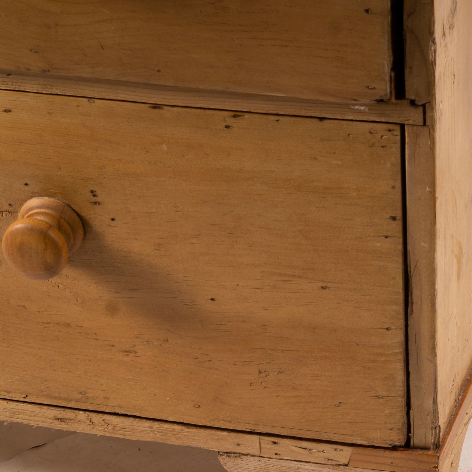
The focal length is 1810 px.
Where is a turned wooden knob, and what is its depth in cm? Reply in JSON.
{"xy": [42, 238], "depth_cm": 125.5}
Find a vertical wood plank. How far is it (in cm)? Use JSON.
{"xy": [423, 284], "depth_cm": 125.5}
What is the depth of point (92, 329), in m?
1.360
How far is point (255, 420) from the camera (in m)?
1.362
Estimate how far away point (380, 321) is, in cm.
127.9
